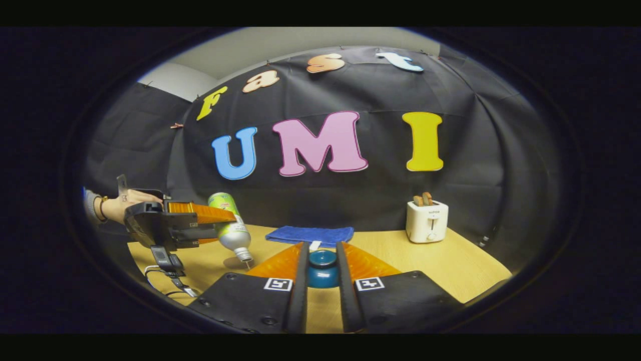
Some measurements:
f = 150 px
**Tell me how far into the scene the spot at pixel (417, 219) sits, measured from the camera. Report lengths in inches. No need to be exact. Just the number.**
15

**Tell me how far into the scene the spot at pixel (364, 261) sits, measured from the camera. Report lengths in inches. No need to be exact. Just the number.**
4

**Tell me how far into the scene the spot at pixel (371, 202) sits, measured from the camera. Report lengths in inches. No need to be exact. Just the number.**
22

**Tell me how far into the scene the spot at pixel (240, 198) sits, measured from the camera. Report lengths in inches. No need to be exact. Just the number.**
29

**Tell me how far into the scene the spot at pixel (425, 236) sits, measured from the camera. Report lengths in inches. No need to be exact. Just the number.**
14

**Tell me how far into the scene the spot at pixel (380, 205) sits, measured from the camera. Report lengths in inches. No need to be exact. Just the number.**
21

